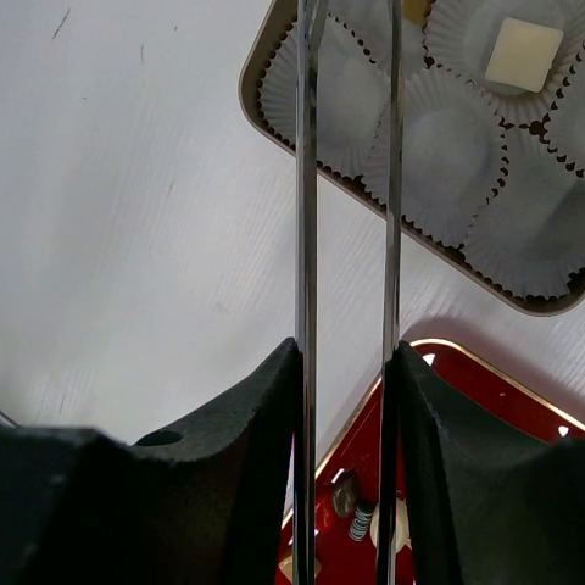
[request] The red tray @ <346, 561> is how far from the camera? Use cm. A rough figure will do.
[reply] 34 centimetres.
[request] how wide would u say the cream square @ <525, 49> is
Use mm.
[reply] 27 millimetres.
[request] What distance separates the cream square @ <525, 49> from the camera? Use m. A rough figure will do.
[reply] 0.22 metres.
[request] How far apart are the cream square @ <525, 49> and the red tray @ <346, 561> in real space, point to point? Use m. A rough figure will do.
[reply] 0.34 metres.
